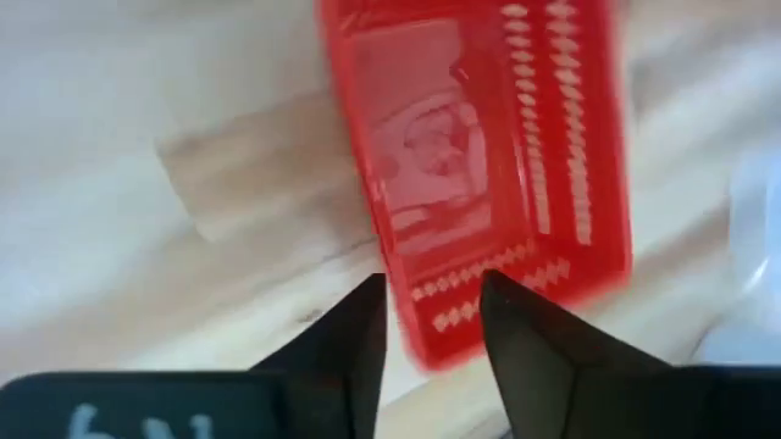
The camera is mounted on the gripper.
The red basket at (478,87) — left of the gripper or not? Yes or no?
No.
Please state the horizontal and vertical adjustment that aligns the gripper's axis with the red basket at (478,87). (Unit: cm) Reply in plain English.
To center the red basket at (478,87) on the tool axis, the gripper moves 3.3 centimetres right and 4.9 centimetres up.
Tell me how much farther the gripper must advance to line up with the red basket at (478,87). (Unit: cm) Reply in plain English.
Only counting the approach direction, the red basket at (478,87) is forward of the fingertip plane by 12.0 centimetres.
